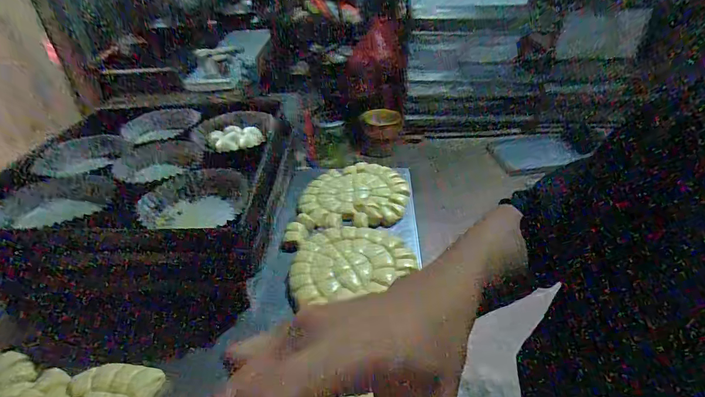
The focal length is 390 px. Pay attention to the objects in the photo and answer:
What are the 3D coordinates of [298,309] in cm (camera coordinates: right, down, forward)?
(-8.5, 17.6, 61.9)

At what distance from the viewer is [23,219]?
1.908 ft

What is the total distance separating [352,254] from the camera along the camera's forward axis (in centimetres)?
70.9

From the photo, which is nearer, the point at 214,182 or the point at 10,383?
the point at 10,383

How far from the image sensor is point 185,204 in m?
0.690

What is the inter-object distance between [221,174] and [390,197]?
1.150 feet

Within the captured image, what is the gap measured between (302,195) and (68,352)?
48.1 centimetres

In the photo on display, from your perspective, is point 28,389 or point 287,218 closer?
point 28,389

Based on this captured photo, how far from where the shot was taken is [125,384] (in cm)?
52.3

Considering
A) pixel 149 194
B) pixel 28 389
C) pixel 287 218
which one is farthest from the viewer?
pixel 287 218

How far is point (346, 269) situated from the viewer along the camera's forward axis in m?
0.679

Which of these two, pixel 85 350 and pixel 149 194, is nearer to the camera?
pixel 85 350

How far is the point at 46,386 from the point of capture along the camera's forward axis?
52.2 centimetres

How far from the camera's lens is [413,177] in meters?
0.792

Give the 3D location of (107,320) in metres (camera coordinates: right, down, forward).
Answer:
(-0.351, 0.175, 0.562)

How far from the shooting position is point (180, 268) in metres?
0.589

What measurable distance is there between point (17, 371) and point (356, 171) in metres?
0.683

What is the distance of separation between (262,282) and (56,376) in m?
0.296

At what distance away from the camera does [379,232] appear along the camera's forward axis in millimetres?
771

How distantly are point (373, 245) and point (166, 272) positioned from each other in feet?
1.142

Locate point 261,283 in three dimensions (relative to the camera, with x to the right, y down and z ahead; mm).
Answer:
(-146, 136, 629)

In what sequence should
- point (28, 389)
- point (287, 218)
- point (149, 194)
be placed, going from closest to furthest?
point (28, 389)
point (149, 194)
point (287, 218)

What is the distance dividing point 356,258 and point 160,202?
355 millimetres
